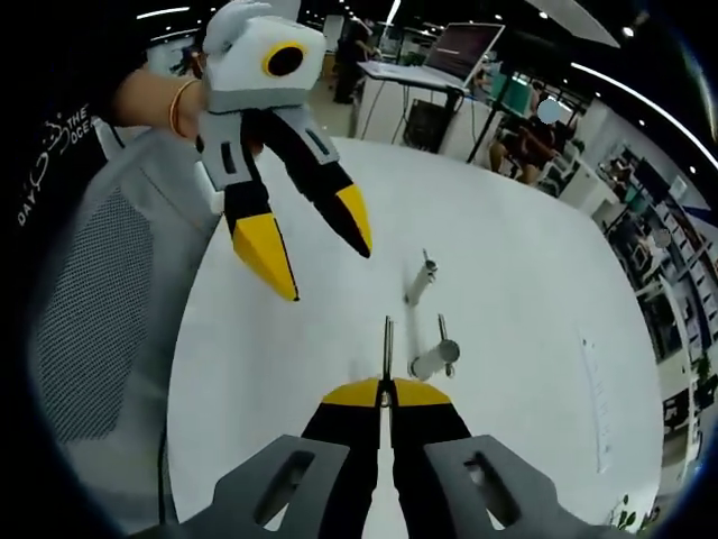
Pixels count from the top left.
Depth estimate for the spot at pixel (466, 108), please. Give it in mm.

1502 mm

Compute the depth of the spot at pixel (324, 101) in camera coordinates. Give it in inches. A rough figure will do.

110 in

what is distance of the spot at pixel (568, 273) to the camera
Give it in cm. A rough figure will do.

38 cm

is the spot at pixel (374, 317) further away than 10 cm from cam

yes

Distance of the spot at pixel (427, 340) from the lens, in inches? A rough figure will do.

9 in

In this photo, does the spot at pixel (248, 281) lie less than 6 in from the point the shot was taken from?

no

